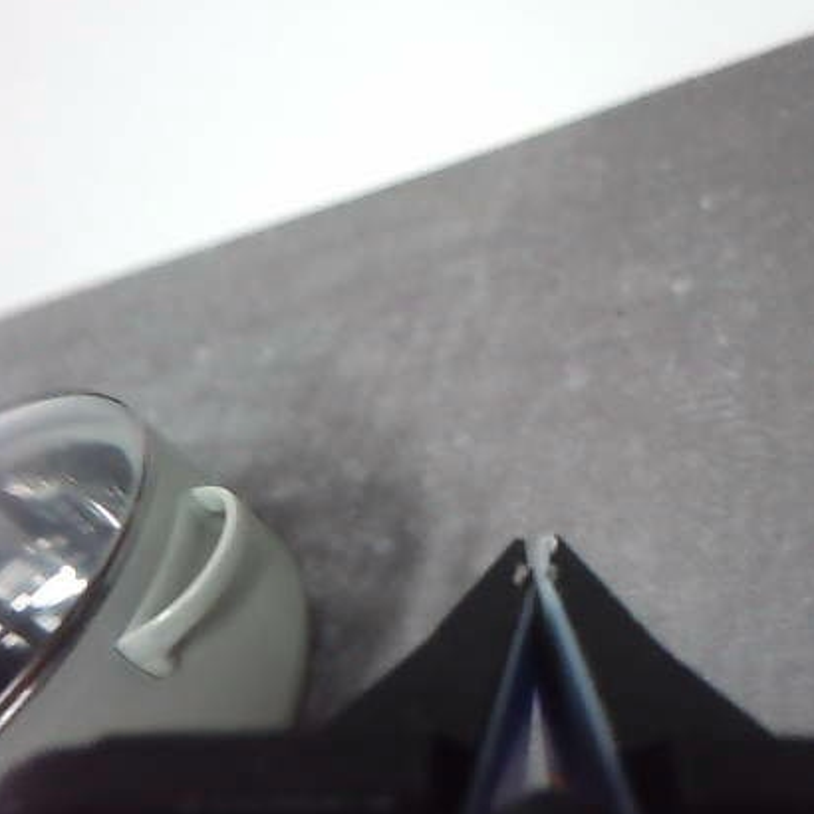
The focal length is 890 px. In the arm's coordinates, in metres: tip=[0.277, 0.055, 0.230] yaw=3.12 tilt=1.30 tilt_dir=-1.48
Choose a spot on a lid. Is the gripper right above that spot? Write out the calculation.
Lid: pixel (12, 509)
Spot straight below the gripper: below the picture
Gap right in the picture ≈ -0.327 m
Gap up in the picture ≈ 0.230 m
Picture right, in the arm's axes = (cos(yaw), sin(yaw)) = (cos(3.12), sin(3.12)) = (-1.000, 0.022)
Picture up, in the arm's axes = (-sin(yaw), cos(yaw)) = (-0.022, -1.000)
Move = gap right * picture right + gap up * picture up = -0.327 * (-1.000, 0.022) + 0.230 * (-0.022, -1.000) = (0.322, -0.237) m
Target = tip + move = (0.277, 0.055) + (0.322, -0.237) = (0.599, -0.182) m
Distance to move = sqrt(0.322^2 + (-0.237)^2) = 0.400 m
Lined up (within 0.02 m)? 0.400 >= 0.02, so no
